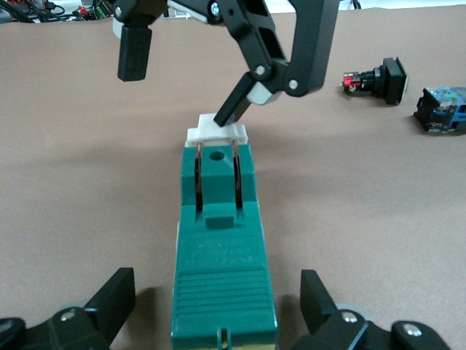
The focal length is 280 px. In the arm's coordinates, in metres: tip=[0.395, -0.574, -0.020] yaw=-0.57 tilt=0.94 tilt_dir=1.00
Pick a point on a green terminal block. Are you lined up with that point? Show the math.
Green terminal block: at (223, 306)
Where the gripper would land if lowered vertically: (217, 285)
Gap right in the image ≈ 0.006 m
Gap up in the image ≈ -0.030 m
Image right, in the arm's axes = (cos(yaw), sin(yaw)) = (cos(-0.57), sin(-0.57)) = (0.842, -0.540)
Image up, in the arm's axes = (-sin(yaw), cos(yaw)) = (0.540, 0.842)
Move = gap right * image right + gap up * image up = 0.006 * (0.842, -0.540) + (-0.030) * (0.540, 0.842) = (-0.011, -0.028) m
Goal = tip + move = (0.395, -0.574) + (-0.011, -0.028) = (0.384, -0.602) m
Length of the move = sqrt((-0.011)^2 + (-0.028)^2) = 0.030 m
Lined up (within 0.02 m)? 0.030 >= 0.02, so no
